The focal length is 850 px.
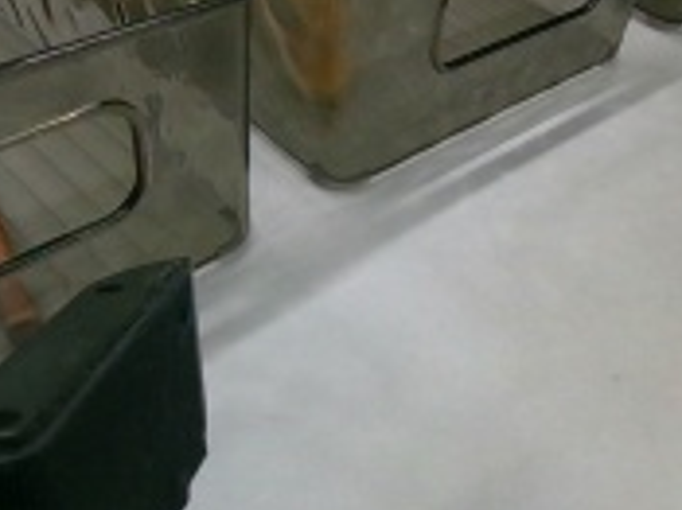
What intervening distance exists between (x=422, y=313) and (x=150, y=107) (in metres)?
0.087

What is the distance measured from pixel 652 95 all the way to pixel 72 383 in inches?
11.24

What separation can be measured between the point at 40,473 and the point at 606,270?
0.659 feet

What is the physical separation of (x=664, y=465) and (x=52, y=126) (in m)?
0.153

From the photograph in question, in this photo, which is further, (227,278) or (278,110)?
(278,110)

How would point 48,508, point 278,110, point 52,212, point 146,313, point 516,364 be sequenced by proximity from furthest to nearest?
1. point 278,110
2. point 516,364
3. point 52,212
4. point 146,313
5. point 48,508

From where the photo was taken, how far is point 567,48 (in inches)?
11.56

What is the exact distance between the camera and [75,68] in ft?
0.544

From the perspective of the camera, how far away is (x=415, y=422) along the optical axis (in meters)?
0.199

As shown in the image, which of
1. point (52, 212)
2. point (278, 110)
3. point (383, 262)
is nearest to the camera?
point (52, 212)

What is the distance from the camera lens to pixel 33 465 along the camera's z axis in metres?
0.065

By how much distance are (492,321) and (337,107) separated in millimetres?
73

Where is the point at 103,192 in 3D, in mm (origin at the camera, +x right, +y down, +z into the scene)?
(-50, -14, 191)

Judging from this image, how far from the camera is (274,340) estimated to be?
0.707 ft

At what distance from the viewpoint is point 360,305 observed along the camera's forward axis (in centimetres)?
22.5

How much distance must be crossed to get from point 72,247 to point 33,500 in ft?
0.439

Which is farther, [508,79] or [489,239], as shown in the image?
[508,79]

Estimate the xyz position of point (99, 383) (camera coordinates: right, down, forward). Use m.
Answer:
(-0.020, 0.011, 0.075)

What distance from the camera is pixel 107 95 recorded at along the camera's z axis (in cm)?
17.4

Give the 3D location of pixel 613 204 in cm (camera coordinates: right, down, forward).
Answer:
(8.7, -1.6, 26.2)

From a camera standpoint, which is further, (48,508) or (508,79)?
(508,79)

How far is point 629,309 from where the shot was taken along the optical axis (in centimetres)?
22.9

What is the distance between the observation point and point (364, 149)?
0.250 m
